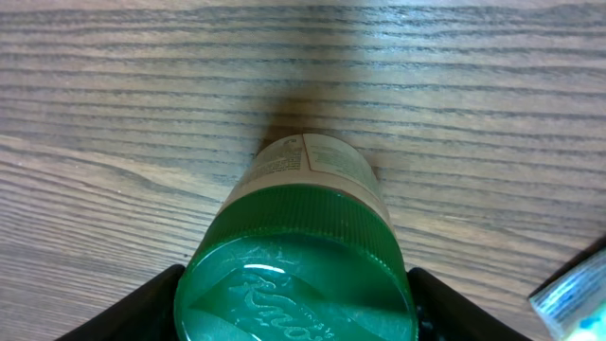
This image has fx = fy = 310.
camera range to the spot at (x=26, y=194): 17.7cm
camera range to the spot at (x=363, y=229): 7.6cm
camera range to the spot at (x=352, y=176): 10.5cm
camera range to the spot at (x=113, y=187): 16.9cm
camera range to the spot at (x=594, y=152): 14.0cm
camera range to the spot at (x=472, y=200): 15.3cm
